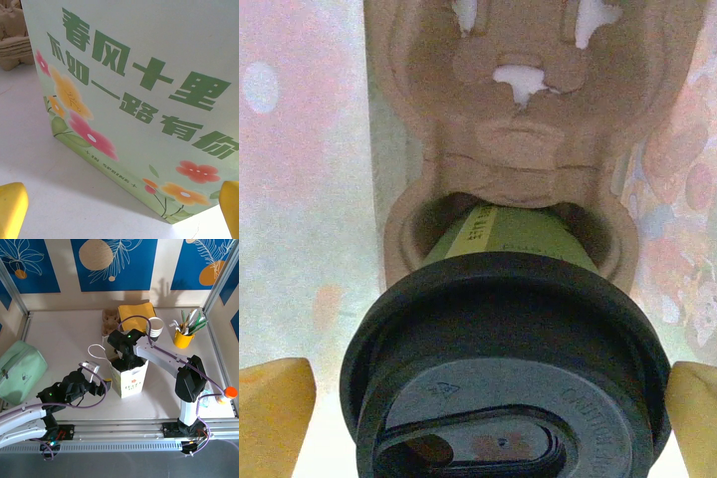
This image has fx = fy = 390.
Prompt: Point the gripper at the takeout coffee seen at column 504, row 319: going by the camera picture, up or down? Return JSON.
Response: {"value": "up"}

